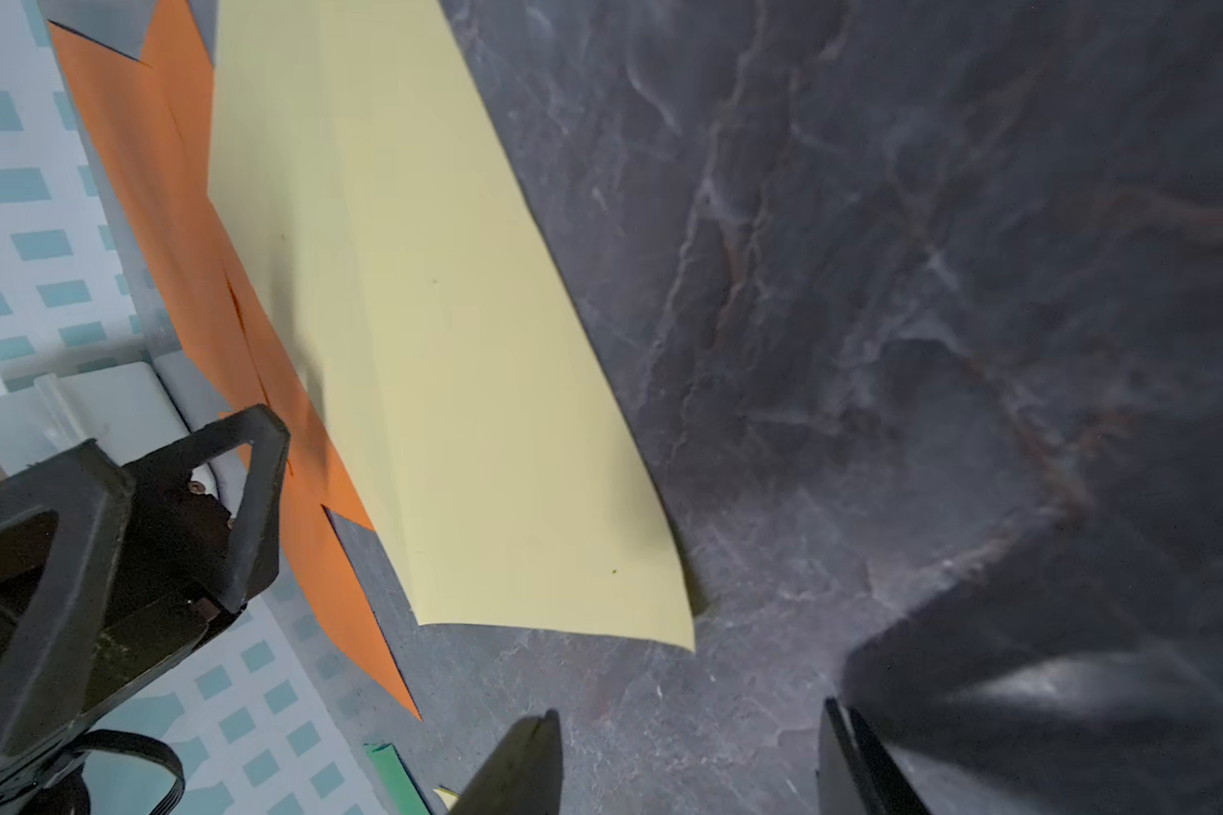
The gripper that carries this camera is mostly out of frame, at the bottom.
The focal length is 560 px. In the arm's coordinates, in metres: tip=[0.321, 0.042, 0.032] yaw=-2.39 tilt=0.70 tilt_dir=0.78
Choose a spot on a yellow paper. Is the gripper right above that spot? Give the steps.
Yellow paper: pixel (361, 178)
Where the gripper would land: (758, 674)
Error right in the image ≈ -0.124 m
Error up in the image ≈ 0.078 m
Image right, in the arm's axes = (cos(yaw), sin(yaw)) = (cos(-2.39), sin(-2.39)) = (-0.731, -0.683)
Image up, in the arm's axes = (-sin(yaw), cos(yaw)) = (0.683, -0.731)
Move = error right × image right + error up × image up = -0.124 × (-0.731, -0.683) + 0.078 × (0.683, -0.731) = (0.144, 0.028) m
Goal = tip + move = (0.321, 0.042) + (0.144, 0.028) = (0.465, 0.070) m
Length of the move = √(0.144² + 0.028²) = 0.147 m
Lined up (within 0.02 m)? 0.147 ≥ 0.02, so no
